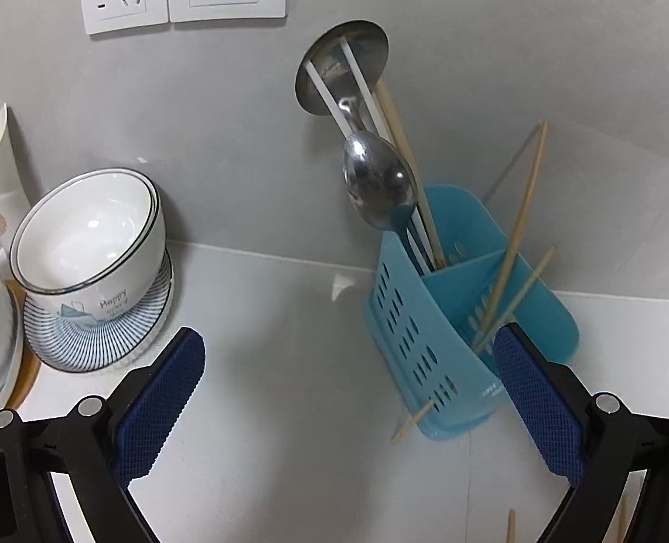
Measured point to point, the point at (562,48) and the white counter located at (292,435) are 35.1 cm apart.
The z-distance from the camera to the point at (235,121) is 25.8 cm.
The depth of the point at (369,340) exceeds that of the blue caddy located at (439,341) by 11.8 cm.
